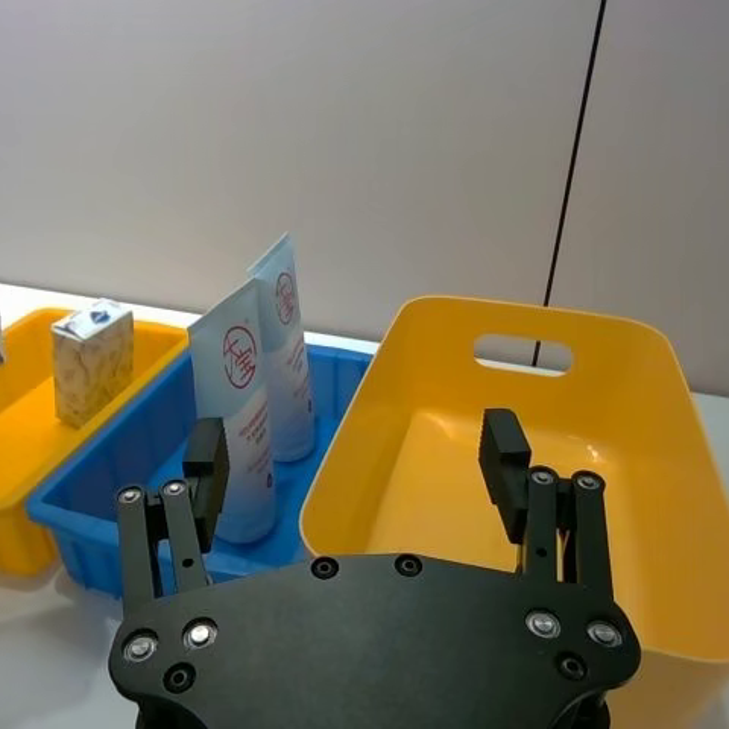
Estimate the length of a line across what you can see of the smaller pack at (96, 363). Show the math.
Physical span: about 6.5 cm
Opposite edges: (52, 363), (132, 363)
Span in pixels = 132 - 52 = 80 px
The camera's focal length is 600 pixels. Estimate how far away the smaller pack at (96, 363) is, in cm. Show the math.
Distance = focal length * physical span / span in pixels = 600 * 6.5 / 80 = 48.8 cm
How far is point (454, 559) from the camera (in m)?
0.368
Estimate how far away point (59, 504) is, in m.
0.352
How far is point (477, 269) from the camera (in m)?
0.554
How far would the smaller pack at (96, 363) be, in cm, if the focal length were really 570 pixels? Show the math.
Distance = focal length * physical span / span in pixels = 570 * 6.5 / 80 = 46.3 cm
